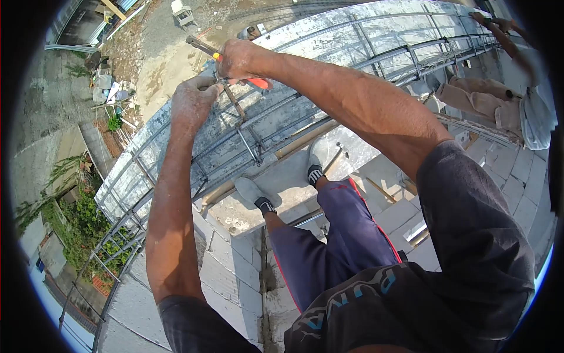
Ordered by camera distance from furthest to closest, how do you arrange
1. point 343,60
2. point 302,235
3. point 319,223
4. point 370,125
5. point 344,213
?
point 319,223, point 302,235, point 344,213, point 343,60, point 370,125

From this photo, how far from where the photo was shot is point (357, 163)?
103.3 centimetres

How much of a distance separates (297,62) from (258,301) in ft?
4.166

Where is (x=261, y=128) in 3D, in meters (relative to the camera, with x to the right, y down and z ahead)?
(-0.056, -0.098, 0.403)

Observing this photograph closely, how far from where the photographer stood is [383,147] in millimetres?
191

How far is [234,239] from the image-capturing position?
45.91 inches

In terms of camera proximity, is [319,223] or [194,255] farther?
[319,223]

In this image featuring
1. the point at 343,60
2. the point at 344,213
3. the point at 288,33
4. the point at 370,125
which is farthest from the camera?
the point at 344,213

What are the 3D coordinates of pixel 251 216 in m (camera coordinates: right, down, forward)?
(-0.216, 0.276, 1.084)

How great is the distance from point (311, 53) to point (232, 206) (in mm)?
940

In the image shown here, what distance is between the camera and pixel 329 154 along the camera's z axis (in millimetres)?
979

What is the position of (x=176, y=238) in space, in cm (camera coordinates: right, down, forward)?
(-13.9, 8.4, 18.6)

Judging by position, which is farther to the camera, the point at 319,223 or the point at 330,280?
the point at 319,223

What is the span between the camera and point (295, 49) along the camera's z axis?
13.46 inches

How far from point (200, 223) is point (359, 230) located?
865mm

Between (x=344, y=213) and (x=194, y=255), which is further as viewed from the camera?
(x=344, y=213)

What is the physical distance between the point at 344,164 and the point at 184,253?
977 millimetres

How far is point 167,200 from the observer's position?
0.197 m

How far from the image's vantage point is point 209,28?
4.325 metres

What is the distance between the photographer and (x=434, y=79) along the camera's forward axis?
2.609 feet

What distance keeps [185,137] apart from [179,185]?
71 millimetres

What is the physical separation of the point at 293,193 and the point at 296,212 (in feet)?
0.578

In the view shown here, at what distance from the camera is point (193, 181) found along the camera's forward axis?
43.2cm
